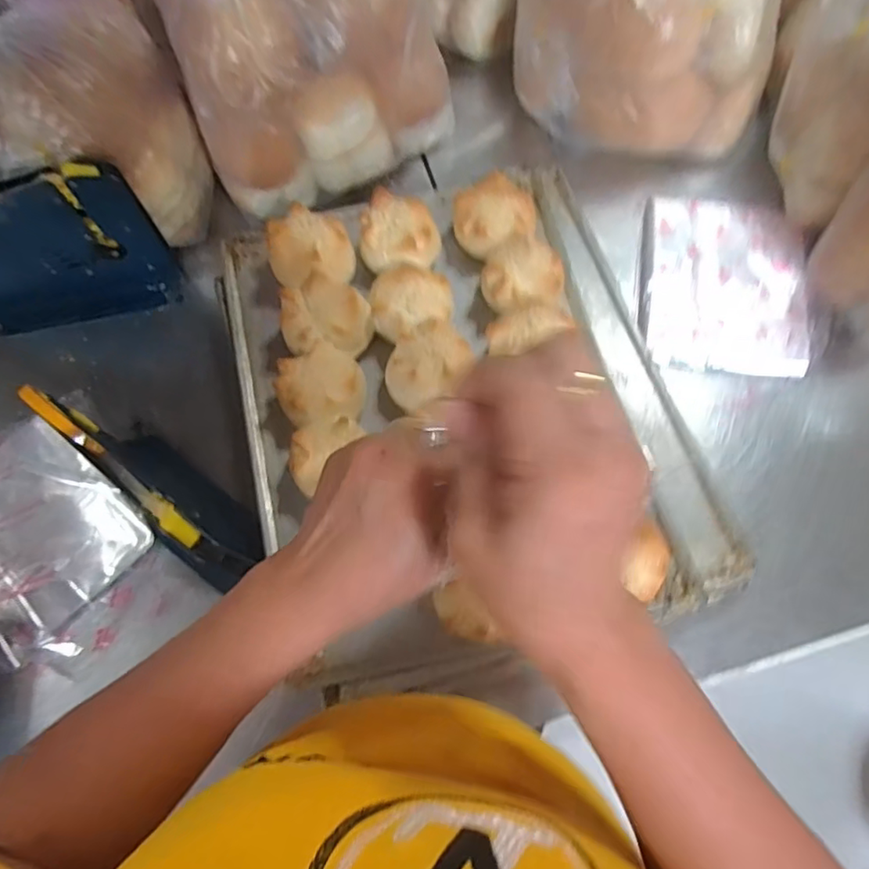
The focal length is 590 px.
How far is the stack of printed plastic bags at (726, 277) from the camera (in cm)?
58.5
